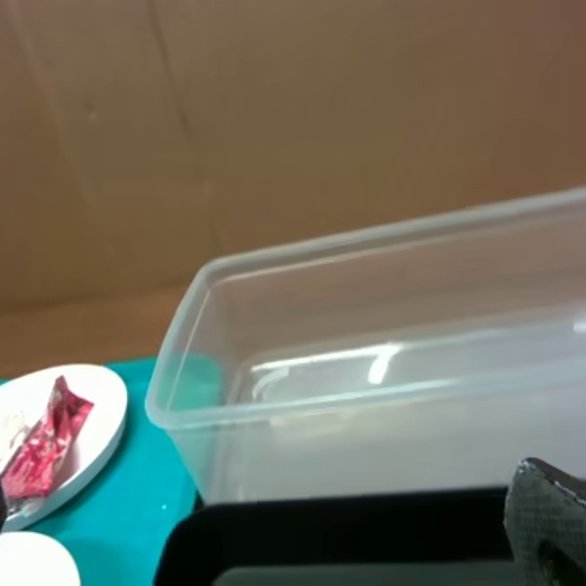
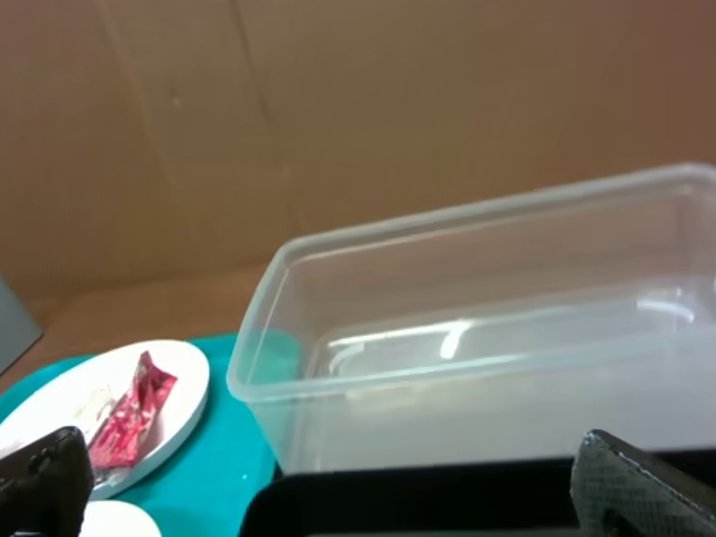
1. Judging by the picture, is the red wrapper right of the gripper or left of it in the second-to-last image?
Left.
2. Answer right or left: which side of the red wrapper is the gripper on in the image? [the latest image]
Right.
